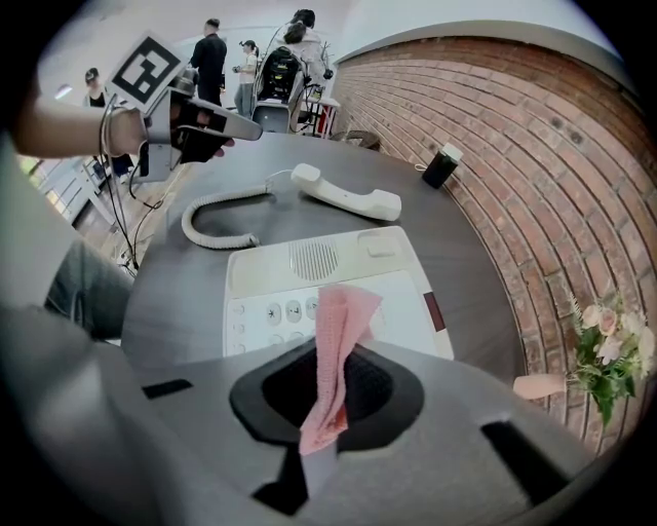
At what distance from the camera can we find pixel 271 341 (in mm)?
119

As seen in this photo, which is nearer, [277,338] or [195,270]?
[277,338]

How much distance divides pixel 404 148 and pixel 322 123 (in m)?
2.158

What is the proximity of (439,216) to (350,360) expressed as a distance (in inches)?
17.66

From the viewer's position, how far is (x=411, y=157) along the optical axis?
27.03 inches

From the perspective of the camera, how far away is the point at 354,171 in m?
0.372

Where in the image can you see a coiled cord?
(187,223)

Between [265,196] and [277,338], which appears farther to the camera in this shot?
[265,196]

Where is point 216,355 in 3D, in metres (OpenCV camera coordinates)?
(-0.119, 0.101, 0.122)

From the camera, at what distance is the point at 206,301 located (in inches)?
5.76

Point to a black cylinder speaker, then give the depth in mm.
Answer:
(443, 166), 399 mm

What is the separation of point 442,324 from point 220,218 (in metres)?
0.318

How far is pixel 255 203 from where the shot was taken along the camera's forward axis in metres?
0.237

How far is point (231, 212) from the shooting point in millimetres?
217

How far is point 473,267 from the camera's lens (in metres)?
0.301

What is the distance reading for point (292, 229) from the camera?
0.747ft

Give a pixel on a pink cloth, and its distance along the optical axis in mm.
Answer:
[334,348], 84 mm

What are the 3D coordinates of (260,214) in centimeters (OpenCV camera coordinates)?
(-11.2, -7.1, 22.8)

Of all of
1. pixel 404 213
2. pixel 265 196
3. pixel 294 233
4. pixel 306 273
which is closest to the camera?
pixel 306 273

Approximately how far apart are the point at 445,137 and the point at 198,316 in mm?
932
